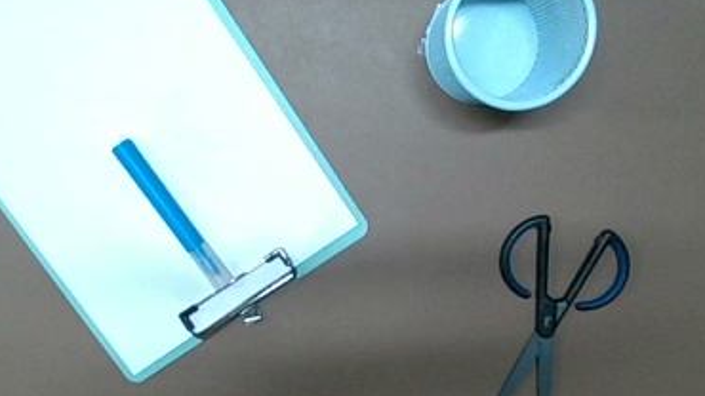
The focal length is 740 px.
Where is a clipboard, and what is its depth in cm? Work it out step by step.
Pixel: (86, 39)
Endpoints: (9, 219), (248, 43)
Size in pixels = √((248 - 9)² + (219 - 43)²) = 297 px
True size ≈ 22.2 cm
Distance from the camera = focal length × true size / size in pixels = 740 × 22.2 / 297 = 55.3 cm
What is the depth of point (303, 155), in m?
0.54
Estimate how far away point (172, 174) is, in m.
0.54
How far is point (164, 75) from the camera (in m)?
0.53
